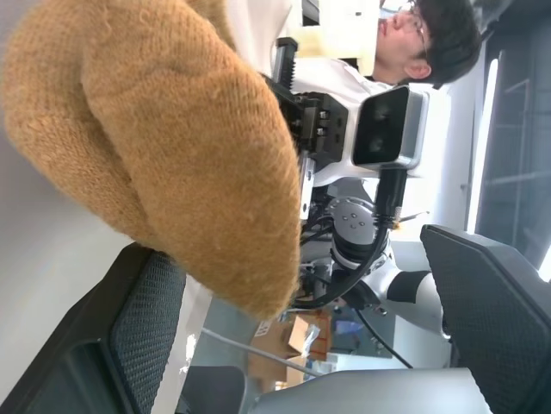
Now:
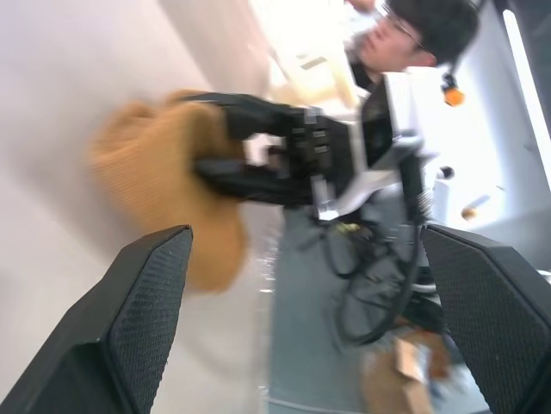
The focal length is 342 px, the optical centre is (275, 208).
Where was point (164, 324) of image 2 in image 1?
on the gripper
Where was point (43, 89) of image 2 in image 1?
out of view
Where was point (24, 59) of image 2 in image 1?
out of view
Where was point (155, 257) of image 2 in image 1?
on the gripper
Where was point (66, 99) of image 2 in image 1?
out of view
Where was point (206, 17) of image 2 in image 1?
out of view
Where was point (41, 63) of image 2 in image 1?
out of view
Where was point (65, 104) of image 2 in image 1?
out of view
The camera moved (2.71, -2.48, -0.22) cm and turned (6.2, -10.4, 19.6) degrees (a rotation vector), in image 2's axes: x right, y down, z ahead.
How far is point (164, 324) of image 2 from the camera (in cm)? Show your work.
In image 1: it moves with the camera, so can't triangulate
Estimated depth ≈ 8.1 cm
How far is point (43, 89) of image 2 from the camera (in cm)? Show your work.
In image 1: out of view, so can't triangulate
Estimated depth ≈ 12.7 cm
